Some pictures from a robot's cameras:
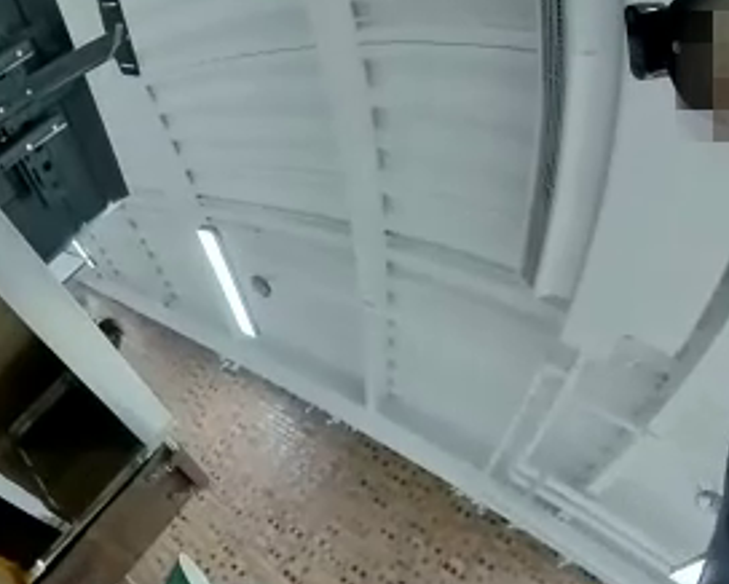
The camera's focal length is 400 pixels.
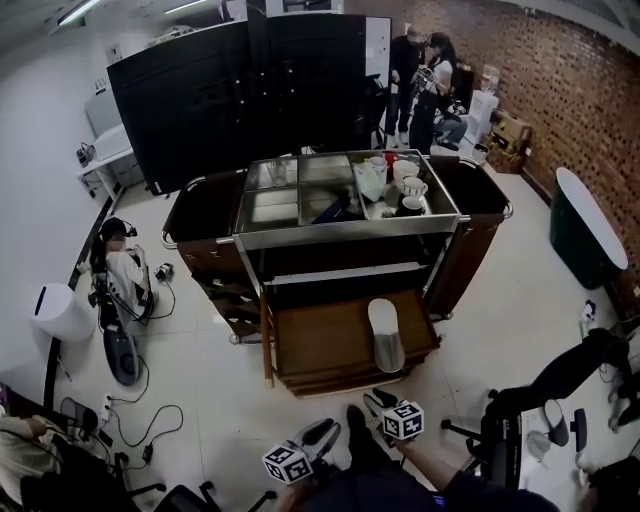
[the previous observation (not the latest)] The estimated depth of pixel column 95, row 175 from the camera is 1.22 m.
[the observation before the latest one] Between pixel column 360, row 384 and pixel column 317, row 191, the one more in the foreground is pixel column 317, row 191.
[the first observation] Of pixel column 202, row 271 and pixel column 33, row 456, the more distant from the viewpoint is pixel column 202, row 271.
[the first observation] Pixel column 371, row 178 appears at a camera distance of 2.48 m.
